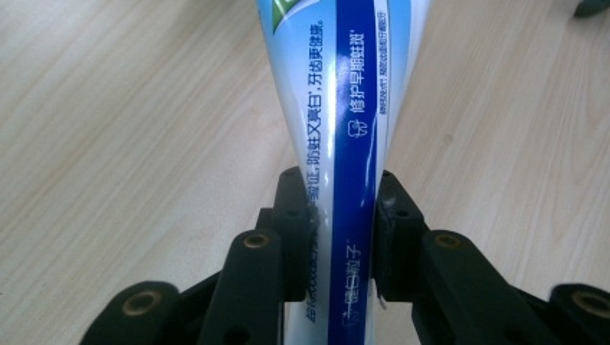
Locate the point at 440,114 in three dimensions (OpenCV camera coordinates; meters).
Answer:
(0.084, -0.035, 0.190)

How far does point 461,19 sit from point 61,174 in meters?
0.26

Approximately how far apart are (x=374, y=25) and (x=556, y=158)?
177mm

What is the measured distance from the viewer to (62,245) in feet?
0.49

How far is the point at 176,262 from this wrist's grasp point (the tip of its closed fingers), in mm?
93

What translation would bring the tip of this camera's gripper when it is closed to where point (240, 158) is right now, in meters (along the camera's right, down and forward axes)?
(-0.045, -0.014, 0.058)

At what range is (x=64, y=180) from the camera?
158 millimetres

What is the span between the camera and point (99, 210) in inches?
6.17

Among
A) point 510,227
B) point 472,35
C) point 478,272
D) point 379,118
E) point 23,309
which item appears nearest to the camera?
point 478,272

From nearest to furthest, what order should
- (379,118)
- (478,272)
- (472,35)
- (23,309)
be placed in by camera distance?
(478,272) → (379,118) → (23,309) → (472,35)

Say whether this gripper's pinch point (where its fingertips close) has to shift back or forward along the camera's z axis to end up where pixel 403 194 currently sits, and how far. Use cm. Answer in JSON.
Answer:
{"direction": "back", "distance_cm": 2.4}

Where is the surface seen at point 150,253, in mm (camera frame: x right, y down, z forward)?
(-76, 41, 154)

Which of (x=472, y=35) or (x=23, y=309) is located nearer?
(x=23, y=309)

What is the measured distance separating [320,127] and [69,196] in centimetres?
14.5

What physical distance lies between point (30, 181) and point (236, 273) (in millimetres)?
158

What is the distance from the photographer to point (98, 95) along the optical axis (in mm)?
171

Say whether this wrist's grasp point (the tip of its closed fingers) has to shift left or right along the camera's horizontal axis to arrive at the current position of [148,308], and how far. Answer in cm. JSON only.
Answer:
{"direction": "left", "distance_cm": 3.9}

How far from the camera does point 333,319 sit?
90 mm

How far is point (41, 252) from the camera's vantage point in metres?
0.15

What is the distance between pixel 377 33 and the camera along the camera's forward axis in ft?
0.27

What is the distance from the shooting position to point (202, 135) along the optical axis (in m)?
0.17

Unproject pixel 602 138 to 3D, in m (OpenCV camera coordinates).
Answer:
(0.190, -0.021, 0.197)

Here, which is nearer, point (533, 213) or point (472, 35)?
point (533, 213)

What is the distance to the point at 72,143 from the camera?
0.16m

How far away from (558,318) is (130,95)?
0.650 ft

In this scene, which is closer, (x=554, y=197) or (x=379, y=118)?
(x=379, y=118)

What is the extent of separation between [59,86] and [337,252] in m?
0.18
